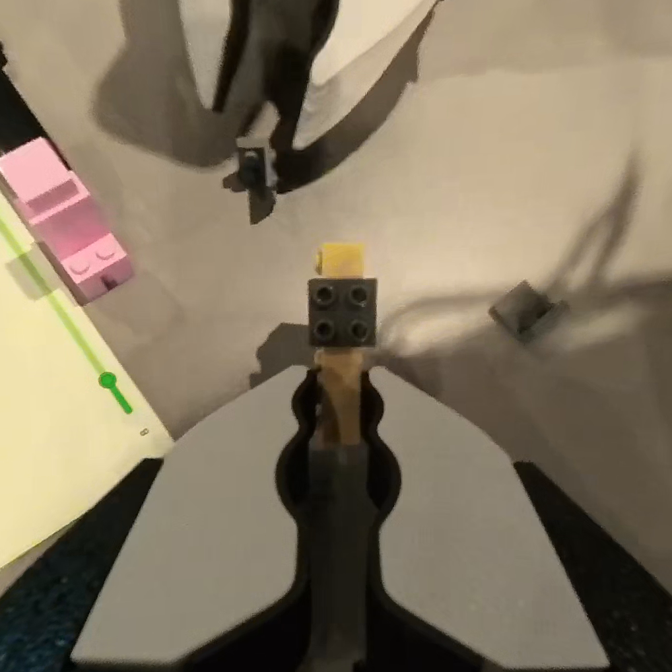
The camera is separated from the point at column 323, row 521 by 153 mm.
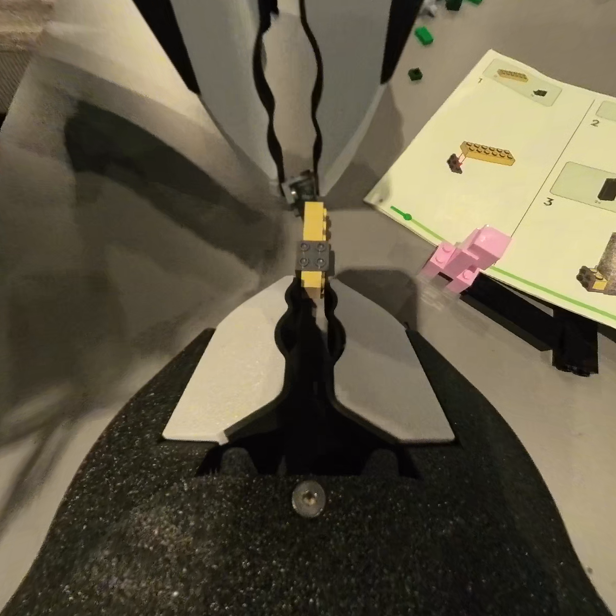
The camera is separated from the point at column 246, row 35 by 89 mm.
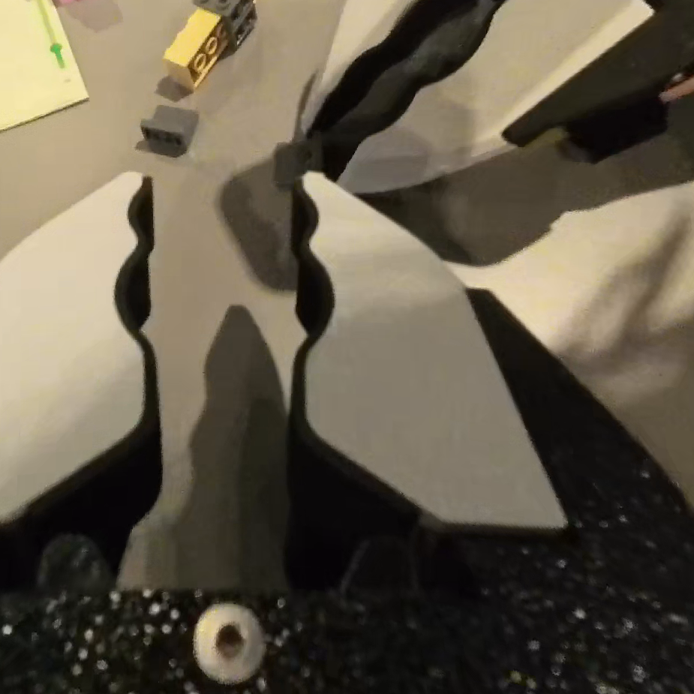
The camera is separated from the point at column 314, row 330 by 107 mm.
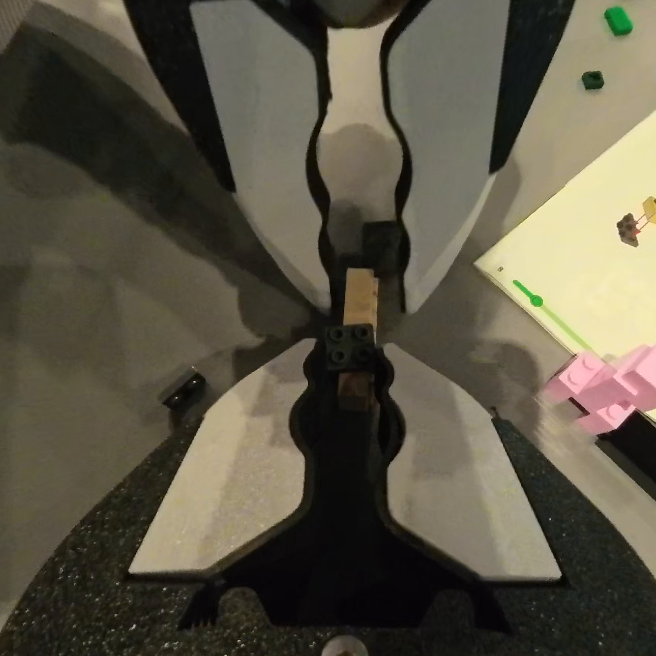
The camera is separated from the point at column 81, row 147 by 205 mm.
